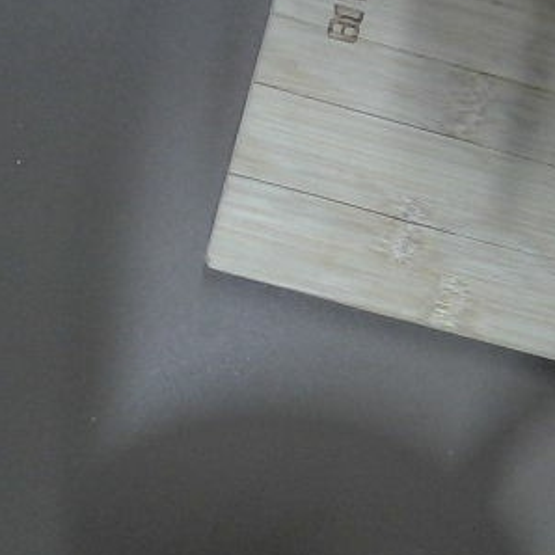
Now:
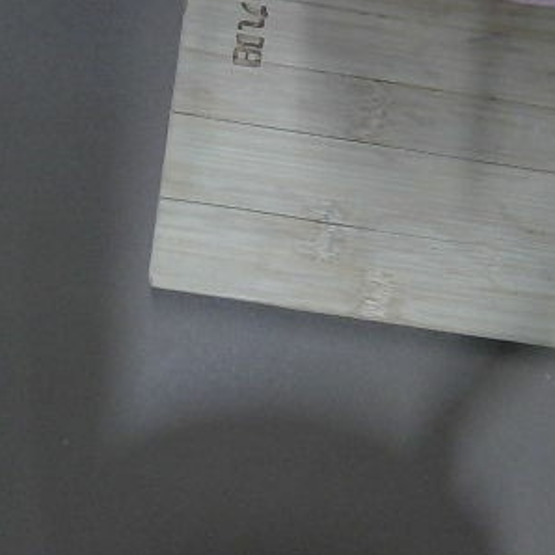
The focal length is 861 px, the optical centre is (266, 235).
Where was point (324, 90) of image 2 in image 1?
[422, 77]
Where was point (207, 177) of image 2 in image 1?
[283, 157]
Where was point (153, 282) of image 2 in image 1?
[210, 262]
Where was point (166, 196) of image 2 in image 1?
[236, 172]
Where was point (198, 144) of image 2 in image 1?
[277, 120]
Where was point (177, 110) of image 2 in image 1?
[260, 81]
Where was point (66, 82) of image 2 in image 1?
[138, 35]
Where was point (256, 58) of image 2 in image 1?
[352, 33]
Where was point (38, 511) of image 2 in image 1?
[55, 488]
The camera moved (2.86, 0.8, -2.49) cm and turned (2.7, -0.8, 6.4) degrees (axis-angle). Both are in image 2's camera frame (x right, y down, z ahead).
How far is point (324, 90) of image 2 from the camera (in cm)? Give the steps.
In image 1: (422, 77)
Lens distortion: small
With the camera's turn undone = (422, 77) rotated by (-2.7, 0.8, -6.4) degrees = (417, 101)
Parallax in x = 417 - 324 = 93 px
Pixels from centre = 417 - 266 = 151 px
Depth = (focal length * move right - pixels from centre * move ahead) / parallax = (861 * 2.86 - 151 * (-2.49)) / 93 = (2462.46 - (-375.99)) / 93 = 2838.45 / 93 = 30.5 cm
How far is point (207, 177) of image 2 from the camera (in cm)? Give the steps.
In image 1: (283, 157)
Lens distortion: small
With the camera's turn undone = (283, 157) rotated by (-2.7, 0.8, -6.4) degrees = (288, 196)
Parallax in x = 288 - 207 = 81 px
Pixels from centre = 288 - 266 = 22 px
Depth = (focal length * move right - pixels from centre * move ahead) / parallax = (861 * 2.86 - 22 * (-2.49)) / 81 = (2462.46 - (-54.78)) / 81 = 2517.24 / 81 = 31.1 cm
